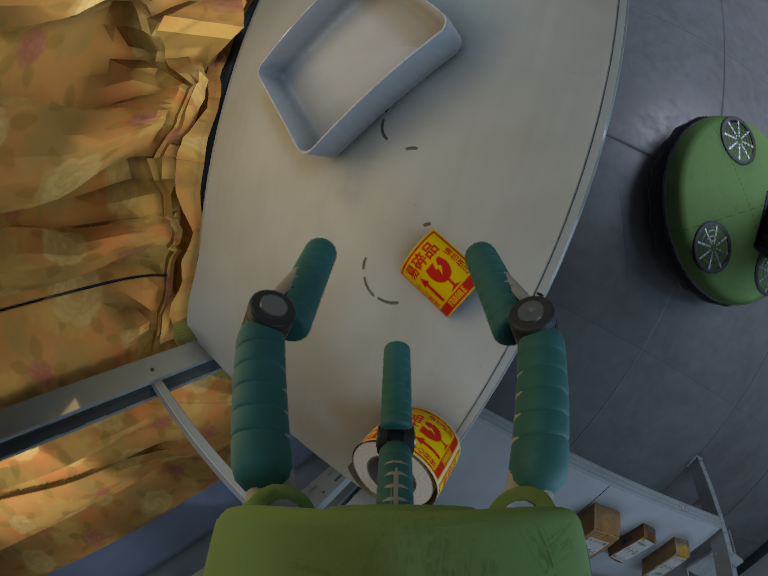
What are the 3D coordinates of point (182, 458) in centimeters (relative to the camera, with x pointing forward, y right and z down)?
(53.3, -47.1, 39.9)

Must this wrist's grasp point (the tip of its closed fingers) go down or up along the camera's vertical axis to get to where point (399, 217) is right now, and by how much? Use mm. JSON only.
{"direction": "up", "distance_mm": 59}

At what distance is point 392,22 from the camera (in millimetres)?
188

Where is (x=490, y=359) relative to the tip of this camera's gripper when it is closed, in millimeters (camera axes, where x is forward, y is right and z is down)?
(81, 71, 46)

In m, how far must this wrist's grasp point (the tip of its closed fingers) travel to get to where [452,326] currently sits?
0.104

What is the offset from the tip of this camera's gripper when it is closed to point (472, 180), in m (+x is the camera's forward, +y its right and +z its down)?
(0.063, 0.053, -0.079)

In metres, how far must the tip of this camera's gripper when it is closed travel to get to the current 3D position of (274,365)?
0.070

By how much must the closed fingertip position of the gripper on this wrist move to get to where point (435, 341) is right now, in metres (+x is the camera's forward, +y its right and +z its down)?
(0.101, 0.033, 0.034)

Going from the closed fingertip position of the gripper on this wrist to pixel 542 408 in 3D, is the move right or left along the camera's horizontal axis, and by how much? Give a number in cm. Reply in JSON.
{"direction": "right", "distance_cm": 2.9}

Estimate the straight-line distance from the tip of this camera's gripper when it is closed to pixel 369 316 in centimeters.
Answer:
13.0

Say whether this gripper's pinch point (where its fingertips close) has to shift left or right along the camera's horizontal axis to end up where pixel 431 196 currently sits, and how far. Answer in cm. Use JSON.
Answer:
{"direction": "right", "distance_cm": 2.7}

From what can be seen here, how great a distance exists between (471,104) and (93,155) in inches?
16.47

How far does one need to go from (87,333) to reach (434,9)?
60.4cm

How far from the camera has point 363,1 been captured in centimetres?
19.4

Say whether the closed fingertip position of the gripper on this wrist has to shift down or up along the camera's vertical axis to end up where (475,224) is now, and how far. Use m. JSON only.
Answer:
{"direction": "up", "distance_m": 0.049}

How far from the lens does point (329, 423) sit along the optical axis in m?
0.314

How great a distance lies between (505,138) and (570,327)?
3.139 ft

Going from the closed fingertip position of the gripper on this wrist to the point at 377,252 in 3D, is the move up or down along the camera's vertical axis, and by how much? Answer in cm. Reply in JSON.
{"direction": "up", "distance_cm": 3.4}

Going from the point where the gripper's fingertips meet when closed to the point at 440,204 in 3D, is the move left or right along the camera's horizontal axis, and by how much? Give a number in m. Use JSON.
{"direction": "right", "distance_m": 0.033}

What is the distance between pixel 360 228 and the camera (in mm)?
245
